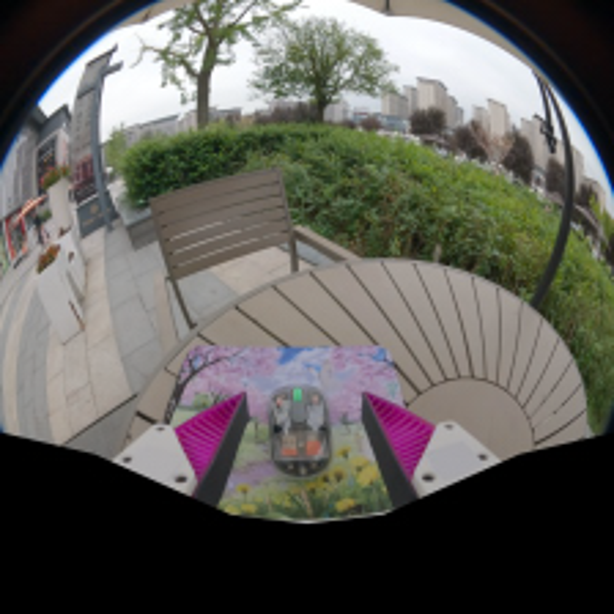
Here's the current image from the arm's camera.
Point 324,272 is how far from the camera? 43.5 cm
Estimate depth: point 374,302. 37.6 cm
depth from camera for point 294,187 211.7 cm
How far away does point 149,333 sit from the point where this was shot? 132.2 cm
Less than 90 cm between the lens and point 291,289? yes
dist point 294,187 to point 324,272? 200.6 cm
